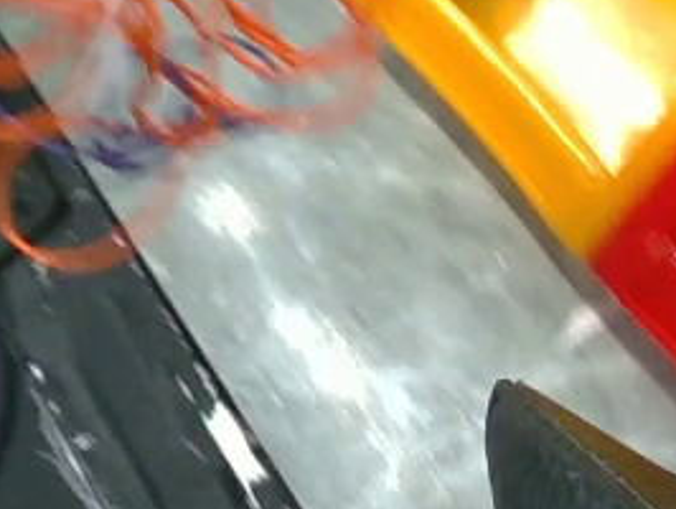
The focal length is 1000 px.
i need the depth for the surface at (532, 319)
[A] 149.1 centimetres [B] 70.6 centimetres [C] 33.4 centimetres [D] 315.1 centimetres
[C]
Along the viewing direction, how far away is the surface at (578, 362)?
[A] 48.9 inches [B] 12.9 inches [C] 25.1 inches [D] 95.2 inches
[B]
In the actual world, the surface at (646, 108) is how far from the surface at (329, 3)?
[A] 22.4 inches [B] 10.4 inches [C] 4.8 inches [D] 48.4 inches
[C]
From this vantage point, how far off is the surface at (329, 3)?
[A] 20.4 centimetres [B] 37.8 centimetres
[B]
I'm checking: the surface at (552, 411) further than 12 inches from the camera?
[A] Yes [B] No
[B]
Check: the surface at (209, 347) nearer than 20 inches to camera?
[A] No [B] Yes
[B]
